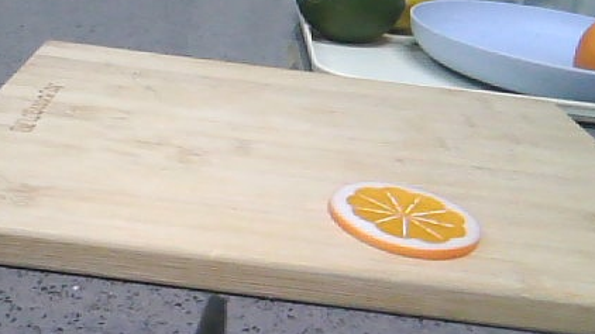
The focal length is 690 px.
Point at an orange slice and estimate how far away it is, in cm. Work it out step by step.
Position in the image: (405, 221)
Endpoints: (333, 196), (476, 244)
Apparent size = √((476 − 333)² + (244 − 196)²) = 151 px
Actual size ≈ 5.7 cm
Distance from the camera = focal length × actual size ÷ apparent size = 690 × 5.7 ÷ 151 = 26.0 cm
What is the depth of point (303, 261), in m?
0.246
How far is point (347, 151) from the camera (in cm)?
33.7
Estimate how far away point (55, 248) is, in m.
0.246
